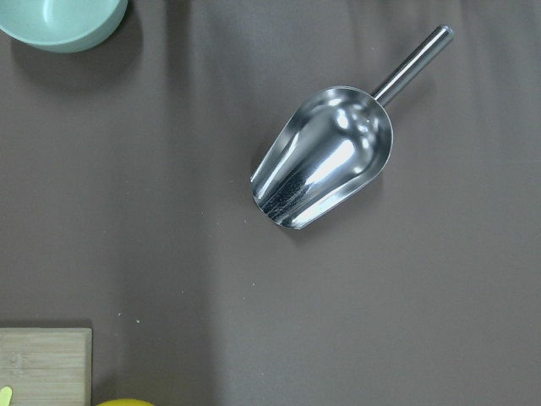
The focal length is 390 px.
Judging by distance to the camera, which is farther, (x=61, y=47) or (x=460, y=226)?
(x=460, y=226)

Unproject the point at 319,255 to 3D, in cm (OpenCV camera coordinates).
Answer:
(4.8, 5.3, 39.2)

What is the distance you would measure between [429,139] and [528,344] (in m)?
0.228

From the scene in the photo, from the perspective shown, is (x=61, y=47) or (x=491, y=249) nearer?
(x=61, y=47)

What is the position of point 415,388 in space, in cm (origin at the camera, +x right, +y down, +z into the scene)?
(14.1, 18.4, 38.3)

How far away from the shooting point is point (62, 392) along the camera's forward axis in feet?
1.188

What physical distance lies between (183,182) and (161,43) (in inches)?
5.81

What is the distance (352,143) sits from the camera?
37.5cm

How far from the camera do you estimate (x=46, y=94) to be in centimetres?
39.9

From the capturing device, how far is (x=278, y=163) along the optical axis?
376mm

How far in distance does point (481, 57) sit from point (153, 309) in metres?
0.427

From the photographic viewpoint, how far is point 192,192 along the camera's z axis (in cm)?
39.4

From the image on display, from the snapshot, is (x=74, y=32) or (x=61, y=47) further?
(x=74, y=32)

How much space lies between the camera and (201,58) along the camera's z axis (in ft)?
1.333

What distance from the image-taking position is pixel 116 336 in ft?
1.250

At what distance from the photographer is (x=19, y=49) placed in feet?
1.321

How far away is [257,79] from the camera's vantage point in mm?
406

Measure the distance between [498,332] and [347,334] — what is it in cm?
15.2

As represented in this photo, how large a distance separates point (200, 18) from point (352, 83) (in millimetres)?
173

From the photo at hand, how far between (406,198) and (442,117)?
0.093 m

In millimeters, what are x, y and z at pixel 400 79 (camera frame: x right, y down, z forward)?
(119, -114, 362)
